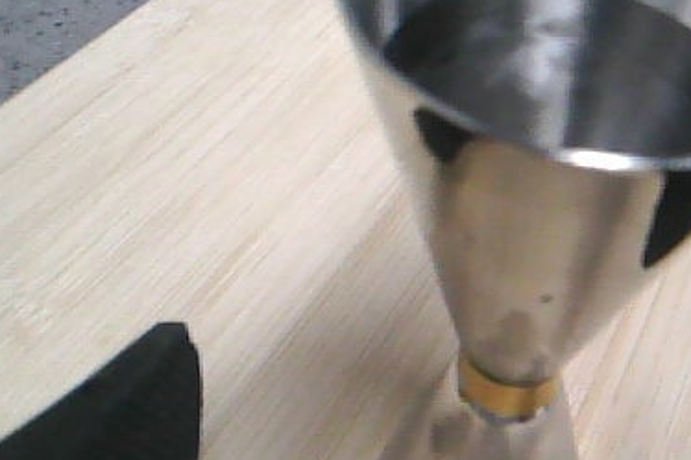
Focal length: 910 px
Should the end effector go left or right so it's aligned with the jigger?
Right, as far as I can tell.
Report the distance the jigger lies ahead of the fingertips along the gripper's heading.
About 1.1 cm, forward only.
